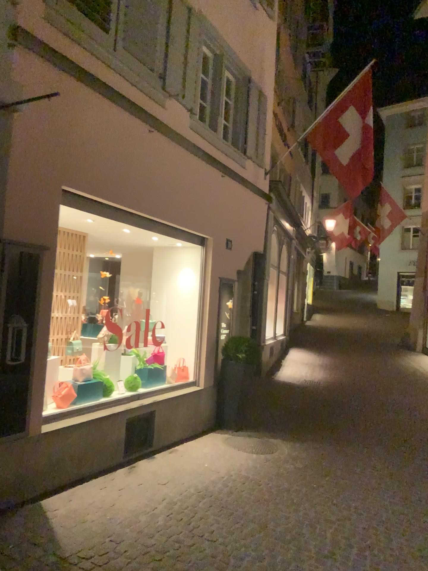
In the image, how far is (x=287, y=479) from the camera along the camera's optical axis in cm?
499

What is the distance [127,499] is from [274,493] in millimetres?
1451

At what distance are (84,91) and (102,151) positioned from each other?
21.9 inches

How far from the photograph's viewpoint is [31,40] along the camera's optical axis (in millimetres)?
3783

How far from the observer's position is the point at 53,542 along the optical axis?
329 cm

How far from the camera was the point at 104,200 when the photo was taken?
15.2ft

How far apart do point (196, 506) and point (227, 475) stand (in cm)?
80

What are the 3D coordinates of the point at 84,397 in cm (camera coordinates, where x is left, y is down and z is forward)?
(134, 123, 496)

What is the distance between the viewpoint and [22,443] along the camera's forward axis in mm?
3805

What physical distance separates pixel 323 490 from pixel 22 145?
4.30 metres

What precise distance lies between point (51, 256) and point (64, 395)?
1.51 m

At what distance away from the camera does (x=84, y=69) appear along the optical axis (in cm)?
439

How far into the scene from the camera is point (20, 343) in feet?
12.4

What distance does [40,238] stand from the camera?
3.93 metres

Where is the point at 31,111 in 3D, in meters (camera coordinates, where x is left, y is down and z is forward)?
(1.48, -1.36, 3.87)

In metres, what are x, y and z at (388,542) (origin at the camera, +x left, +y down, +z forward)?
(-1.50, 2.25, 4.09)

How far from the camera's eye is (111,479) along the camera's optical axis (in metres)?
4.53
